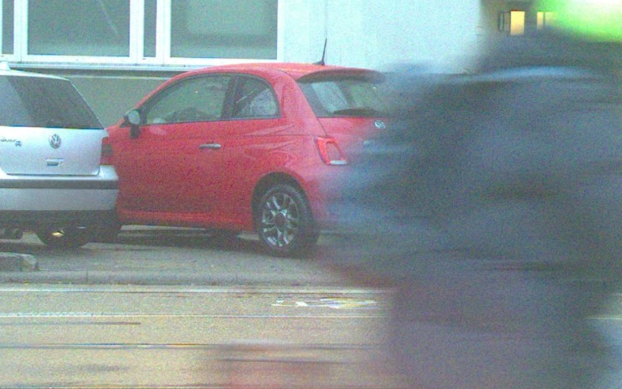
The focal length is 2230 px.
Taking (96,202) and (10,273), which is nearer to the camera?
(10,273)

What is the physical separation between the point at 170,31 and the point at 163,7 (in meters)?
0.30

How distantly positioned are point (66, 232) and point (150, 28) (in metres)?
8.43

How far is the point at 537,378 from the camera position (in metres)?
4.01

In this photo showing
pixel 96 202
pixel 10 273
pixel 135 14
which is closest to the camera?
pixel 10 273

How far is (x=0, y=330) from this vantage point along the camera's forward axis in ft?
40.4

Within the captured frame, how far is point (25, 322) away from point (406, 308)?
8.50 meters

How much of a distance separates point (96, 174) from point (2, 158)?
778 mm

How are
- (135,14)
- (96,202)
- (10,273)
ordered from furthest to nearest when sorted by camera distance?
(135,14) → (96,202) → (10,273)

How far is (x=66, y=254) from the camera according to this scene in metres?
16.9

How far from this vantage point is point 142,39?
25.9 meters

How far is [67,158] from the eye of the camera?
54.3 ft

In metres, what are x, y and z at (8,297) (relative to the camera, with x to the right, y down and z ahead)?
(-1.91, 0.64, 14.17)

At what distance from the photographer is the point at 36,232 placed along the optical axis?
54.4ft

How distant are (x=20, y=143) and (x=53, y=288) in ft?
6.71

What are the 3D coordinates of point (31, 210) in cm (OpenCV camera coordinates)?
(-204, 11, 1643)

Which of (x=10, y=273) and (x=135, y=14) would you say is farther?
(x=135, y=14)

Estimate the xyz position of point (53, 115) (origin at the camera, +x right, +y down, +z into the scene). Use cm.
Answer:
(-193, -59, 1687)

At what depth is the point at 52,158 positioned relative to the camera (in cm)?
1646

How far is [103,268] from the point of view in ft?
52.2

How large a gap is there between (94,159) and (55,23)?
971 cm

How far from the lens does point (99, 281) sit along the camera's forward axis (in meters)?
15.1
